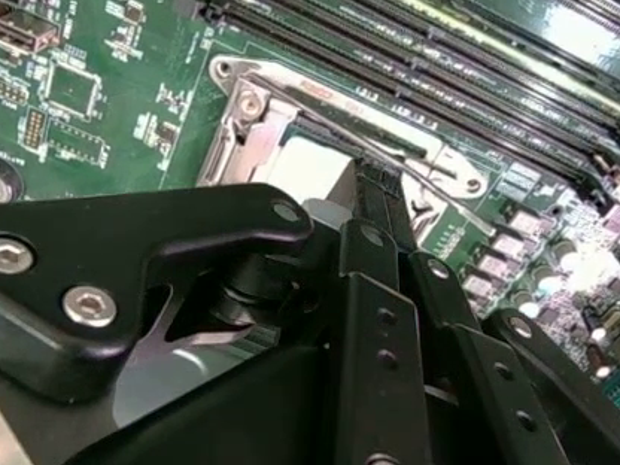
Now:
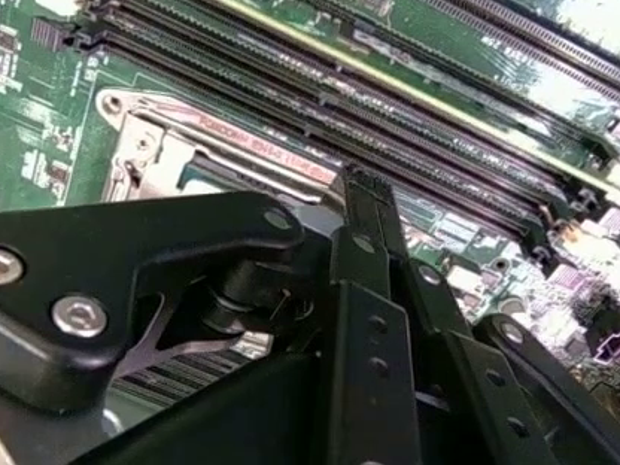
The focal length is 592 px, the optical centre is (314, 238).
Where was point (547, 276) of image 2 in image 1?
[603, 215]
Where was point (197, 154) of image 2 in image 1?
[298, 114]
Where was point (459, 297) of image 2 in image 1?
[520, 239]
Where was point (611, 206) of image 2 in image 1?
out of view
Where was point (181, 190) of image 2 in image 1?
[280, 147]
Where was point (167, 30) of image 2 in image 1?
[281, 3]
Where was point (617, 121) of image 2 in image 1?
out of view
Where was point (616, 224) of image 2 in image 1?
out of view
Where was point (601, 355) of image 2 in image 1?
out of view
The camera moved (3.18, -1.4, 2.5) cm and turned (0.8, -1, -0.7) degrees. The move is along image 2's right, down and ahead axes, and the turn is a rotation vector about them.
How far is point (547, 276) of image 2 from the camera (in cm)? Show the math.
Match in image 1: (603, 215)
Lens distortion: small
With the camera's turn undone = (603, 215) rotated by (-0.8, 1, 0.7) degrees = (616, 227)
Shift in x = 616 - 547 = 69 px
Pixels from centre = 616 - 314 = 302 px
Depth = (focal length * move right - pixels from centre * move ahead) / shift = (592 * 3.18 - 302 * 2.5) / 69 = (1882.56 - 755) / 69 = 1127.56 / 69 = 16.3 cm
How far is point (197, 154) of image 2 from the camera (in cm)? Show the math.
Match in image 1: (298, 114)
Lens distortion: small
With the camera's turn undone = (298, 114) rotated by (-0.8, 1, 0.7) degrees = (310, 123)
Shift in x = 310 - 197 = 113 px
Pixels from centre = 310 - 314 = -4 px
Depth = (focal length * move right - pixels from centre * move ahead) / shift = (592 * 3.18 - (-4) * 2.5) / 113 = (1882.56 - (-10)) / 113 = 1892.56 / 113 = 16.7 cm
